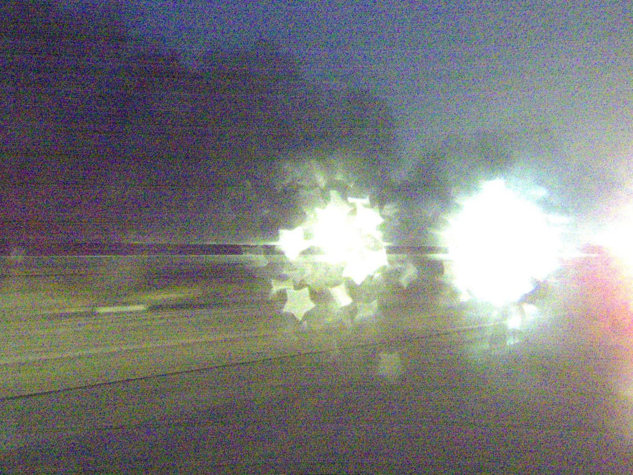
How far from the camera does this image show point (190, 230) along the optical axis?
110 ft

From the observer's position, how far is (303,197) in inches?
1881

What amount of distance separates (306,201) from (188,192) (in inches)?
684

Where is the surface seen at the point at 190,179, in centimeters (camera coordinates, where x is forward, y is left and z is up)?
(3344, 1056, 469)

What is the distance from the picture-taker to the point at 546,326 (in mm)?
6755

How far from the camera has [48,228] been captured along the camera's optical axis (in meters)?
26.3

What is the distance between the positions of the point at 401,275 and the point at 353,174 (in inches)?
1664

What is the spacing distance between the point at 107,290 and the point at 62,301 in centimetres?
86

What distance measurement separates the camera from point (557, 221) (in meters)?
31.4

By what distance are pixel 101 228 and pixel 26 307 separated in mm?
22611

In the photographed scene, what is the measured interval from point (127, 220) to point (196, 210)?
6.41m

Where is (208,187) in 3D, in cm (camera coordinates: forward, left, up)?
(3829, 1041, 461)

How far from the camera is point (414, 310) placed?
8.16m

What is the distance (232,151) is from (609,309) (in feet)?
101

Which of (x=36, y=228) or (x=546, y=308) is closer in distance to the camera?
(x=546, y=308)

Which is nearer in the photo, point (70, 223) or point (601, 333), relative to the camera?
point (601, 333)

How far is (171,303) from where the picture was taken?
863 cm

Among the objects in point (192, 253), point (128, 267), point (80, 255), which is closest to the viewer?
point (128, 267)

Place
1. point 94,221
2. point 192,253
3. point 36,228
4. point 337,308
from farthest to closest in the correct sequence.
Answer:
point 94,221 → point 36,228 → point 192,253 → point 337,308

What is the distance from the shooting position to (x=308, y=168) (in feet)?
203

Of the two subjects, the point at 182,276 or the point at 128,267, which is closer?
the point at 128,267

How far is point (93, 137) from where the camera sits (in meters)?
34.8

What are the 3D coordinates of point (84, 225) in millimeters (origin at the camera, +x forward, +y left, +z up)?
(27609, 15942, 764)
